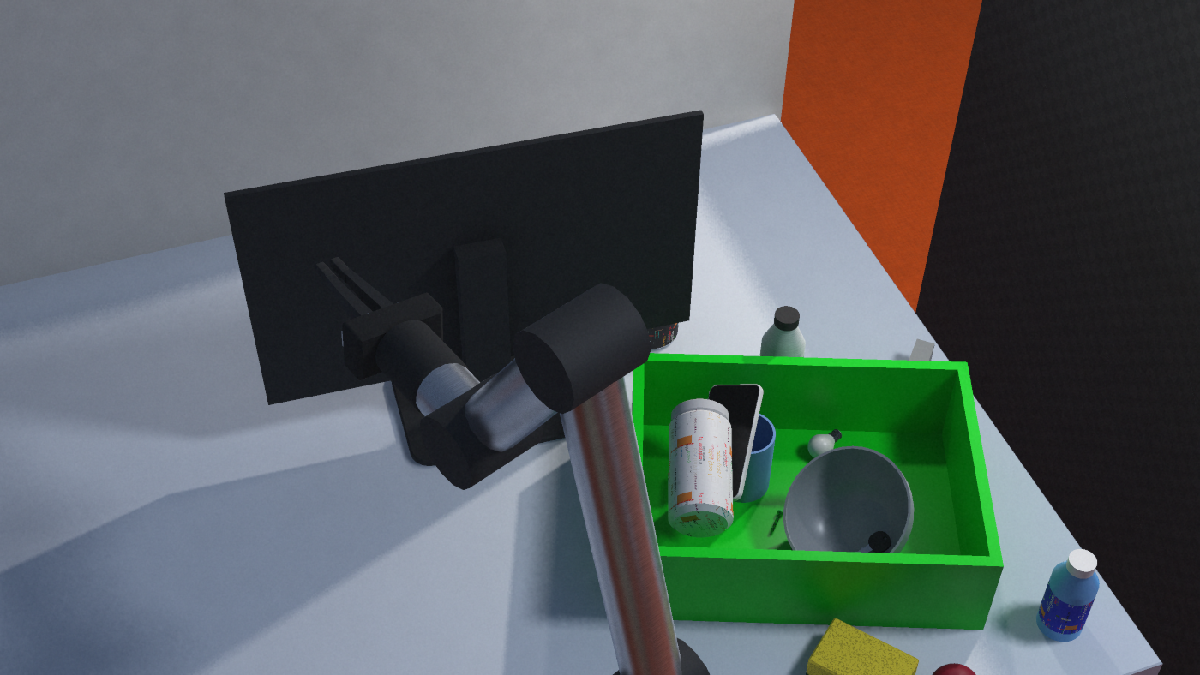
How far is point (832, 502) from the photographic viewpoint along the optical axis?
1.863 meters

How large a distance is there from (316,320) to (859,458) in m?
0.645

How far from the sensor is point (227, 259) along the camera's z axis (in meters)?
2.193

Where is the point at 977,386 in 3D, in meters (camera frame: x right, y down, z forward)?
(0.658, 0.086, 2.768)

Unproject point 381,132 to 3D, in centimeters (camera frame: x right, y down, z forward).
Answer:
(-30.2, -28.4, 219.5)

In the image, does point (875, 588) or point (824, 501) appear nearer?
point (875, 588)

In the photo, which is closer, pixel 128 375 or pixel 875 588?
pixel 875 588

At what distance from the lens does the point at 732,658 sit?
1751mm

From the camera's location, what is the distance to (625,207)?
1.837 meters

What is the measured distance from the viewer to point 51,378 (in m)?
2.034

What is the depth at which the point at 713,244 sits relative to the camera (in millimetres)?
2222

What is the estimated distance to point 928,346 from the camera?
2.036 meters

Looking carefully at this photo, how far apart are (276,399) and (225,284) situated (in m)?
0.323

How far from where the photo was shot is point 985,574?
170.5 cm

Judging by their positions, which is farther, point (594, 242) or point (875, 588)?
point (594, 242)

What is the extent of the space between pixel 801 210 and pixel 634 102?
29.1 cm

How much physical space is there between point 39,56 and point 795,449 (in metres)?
1.042
